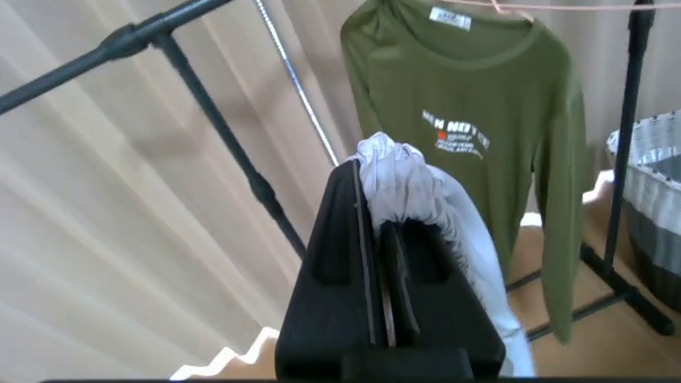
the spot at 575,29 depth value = 84 centimeters
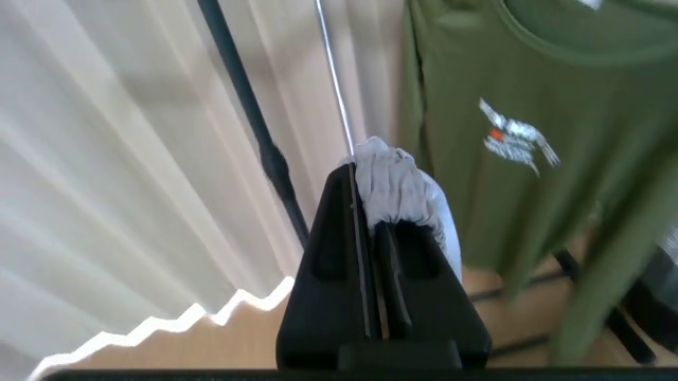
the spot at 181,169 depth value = 72 centimeters
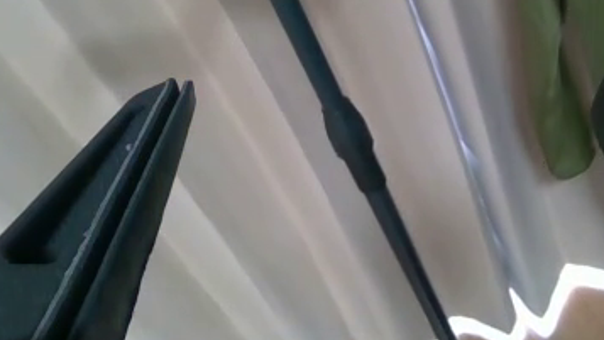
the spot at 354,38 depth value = 63 centimeters
